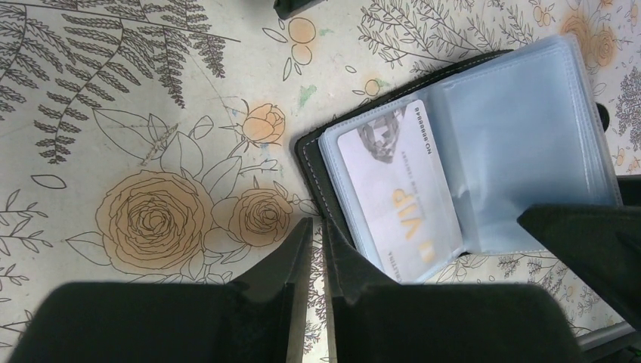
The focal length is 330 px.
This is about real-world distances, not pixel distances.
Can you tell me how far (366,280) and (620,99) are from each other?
31.8 cm

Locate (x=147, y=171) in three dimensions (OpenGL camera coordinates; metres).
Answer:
(-0.065, 0.005, -0.120)

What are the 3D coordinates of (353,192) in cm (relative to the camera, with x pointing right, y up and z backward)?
(1.4, -0.3, -14.8)

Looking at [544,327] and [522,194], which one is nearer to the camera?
[544,327]

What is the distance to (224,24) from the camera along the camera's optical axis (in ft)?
0.411

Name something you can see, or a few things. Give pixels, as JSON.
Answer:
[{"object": "clear blue-grey sleeve", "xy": [522, 128]}]

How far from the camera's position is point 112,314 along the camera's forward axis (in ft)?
0.102

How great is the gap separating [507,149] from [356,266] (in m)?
0.113

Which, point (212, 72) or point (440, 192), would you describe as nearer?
point (212, 72)

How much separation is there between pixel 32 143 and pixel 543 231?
204 millimetres

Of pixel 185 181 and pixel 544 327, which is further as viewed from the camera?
pixel 185 181

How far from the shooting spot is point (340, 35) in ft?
0.485

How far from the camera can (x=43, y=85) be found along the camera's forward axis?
0.103 metres

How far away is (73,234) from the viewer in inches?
4.40

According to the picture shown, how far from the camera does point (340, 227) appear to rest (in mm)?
150

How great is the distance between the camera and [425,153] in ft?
0.535

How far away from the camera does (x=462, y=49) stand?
0.183 meters

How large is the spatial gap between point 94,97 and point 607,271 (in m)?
0.214
